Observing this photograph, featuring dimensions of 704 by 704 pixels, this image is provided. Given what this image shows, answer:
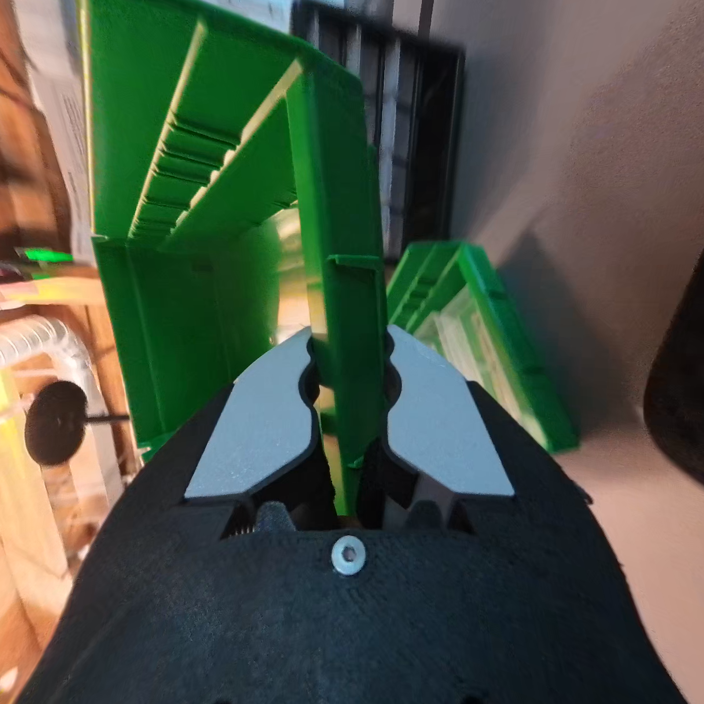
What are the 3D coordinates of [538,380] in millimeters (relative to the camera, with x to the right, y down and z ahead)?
(146, 22, 232)

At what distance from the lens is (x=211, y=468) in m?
0.07

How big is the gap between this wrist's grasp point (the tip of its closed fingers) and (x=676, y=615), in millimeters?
260

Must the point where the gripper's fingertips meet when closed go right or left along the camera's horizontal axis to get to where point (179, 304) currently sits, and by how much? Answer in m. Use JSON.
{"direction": "left", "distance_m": 0.182}

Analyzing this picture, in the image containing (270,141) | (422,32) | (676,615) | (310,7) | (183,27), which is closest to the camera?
(183,27)

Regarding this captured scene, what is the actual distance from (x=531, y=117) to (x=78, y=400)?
2013mm

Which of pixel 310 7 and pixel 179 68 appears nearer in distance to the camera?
pixel 179 68

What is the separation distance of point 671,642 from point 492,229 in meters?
0.35

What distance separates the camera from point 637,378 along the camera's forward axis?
0.20 meters

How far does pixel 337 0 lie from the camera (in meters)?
3.41

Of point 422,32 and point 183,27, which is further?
point 422,32

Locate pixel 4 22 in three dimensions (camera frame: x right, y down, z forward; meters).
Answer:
(-3.166, -2.999, 2.689)

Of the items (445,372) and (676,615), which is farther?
(676,615)

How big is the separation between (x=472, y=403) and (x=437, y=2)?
63.9 centimetres

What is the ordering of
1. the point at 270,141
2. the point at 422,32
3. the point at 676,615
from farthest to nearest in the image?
the point at 422,32, the point at 676,615, the point at 270,141

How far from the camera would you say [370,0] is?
1.63m

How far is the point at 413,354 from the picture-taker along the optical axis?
0.347ft

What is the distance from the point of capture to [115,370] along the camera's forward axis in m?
4.42

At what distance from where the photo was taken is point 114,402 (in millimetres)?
4557

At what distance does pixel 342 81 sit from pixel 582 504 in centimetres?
14.0

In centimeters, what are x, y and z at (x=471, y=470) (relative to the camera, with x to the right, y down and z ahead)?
(2.7, 2.7, 6.7)

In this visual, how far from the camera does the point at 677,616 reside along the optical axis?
0.579 ft

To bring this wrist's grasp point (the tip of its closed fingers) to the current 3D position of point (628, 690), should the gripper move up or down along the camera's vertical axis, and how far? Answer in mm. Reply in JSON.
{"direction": "down", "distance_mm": 52}

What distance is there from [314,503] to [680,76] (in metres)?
0.31

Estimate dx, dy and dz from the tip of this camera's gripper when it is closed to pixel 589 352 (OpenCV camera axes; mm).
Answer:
(183, 10, 83)

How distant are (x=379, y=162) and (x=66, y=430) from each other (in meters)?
1.84

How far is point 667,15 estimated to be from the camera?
183 mm
